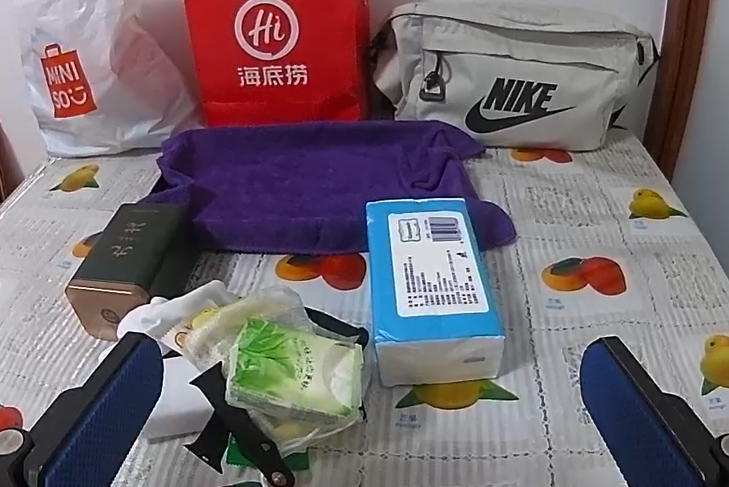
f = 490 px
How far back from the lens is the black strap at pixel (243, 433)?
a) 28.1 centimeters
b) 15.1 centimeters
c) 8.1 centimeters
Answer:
a
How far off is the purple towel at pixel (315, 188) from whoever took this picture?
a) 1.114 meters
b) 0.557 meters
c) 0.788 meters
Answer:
b
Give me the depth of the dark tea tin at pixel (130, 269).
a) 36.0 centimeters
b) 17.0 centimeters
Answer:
a
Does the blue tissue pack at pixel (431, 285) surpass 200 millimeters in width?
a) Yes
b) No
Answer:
b
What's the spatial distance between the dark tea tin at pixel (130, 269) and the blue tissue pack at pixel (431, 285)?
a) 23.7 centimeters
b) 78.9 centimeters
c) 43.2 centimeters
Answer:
a
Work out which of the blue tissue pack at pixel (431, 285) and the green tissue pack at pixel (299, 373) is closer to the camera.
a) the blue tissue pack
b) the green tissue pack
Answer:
b
